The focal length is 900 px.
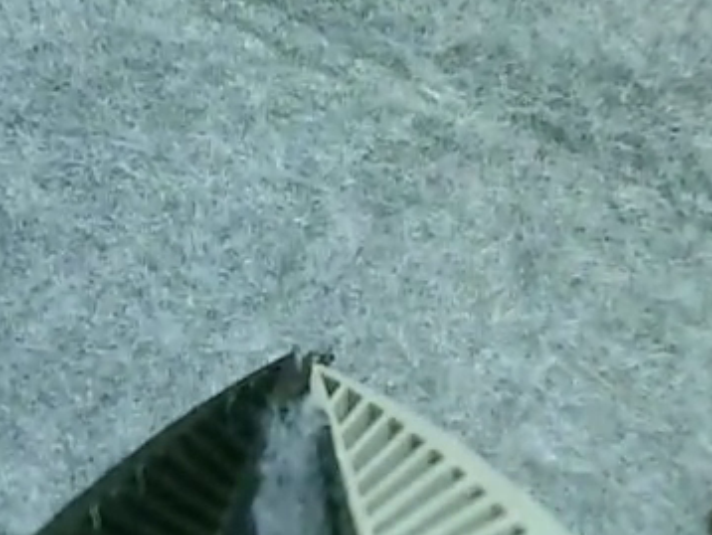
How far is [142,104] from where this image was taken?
166 mm

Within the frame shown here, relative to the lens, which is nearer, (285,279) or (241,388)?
(241,388)

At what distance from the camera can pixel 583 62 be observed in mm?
164

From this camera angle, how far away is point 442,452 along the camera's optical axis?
0.111m

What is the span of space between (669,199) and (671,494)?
0.171 ft

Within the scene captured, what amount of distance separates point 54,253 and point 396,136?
0.067 meters

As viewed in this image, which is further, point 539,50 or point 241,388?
point 539,50

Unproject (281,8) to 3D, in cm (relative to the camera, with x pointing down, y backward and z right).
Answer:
(-4.8, -16.6, -1.4)

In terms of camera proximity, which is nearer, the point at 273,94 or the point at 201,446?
the point at 201,446

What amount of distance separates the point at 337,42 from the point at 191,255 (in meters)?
0.048

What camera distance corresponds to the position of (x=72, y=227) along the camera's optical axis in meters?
0.166

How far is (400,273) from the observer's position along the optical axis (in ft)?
0.533

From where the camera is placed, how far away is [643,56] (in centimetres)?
16.4

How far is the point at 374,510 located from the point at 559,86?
0.093m

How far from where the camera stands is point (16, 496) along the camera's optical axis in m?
0.164

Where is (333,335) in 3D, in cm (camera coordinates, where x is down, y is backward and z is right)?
(1.2, -16.2, -0.4)

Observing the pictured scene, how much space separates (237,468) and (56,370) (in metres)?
0.066

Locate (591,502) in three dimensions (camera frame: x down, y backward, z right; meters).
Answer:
(0.041, -0.161, 0.041)

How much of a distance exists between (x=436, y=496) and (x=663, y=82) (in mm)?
97

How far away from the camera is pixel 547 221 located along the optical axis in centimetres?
16.3

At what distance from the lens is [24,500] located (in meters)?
0.164
